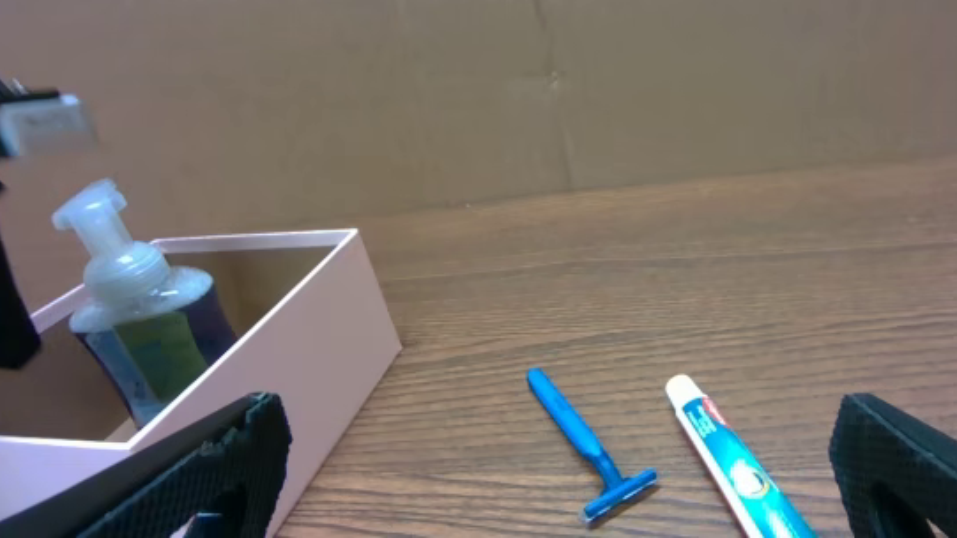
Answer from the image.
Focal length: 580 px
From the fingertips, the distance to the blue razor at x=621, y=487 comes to 21 centimetres.
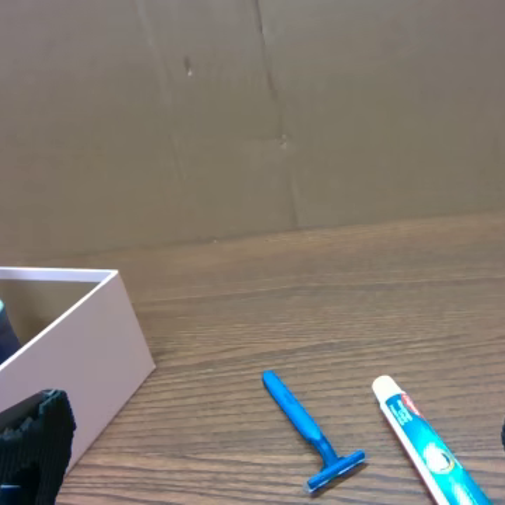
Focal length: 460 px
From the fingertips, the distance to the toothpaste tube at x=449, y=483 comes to 20 centimetres.
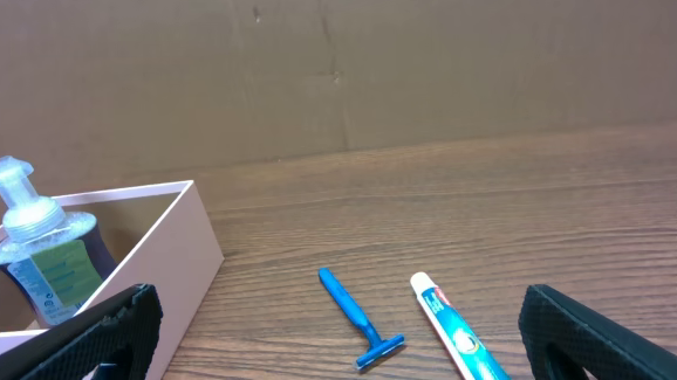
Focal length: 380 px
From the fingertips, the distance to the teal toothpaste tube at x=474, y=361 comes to 20 centimetres.
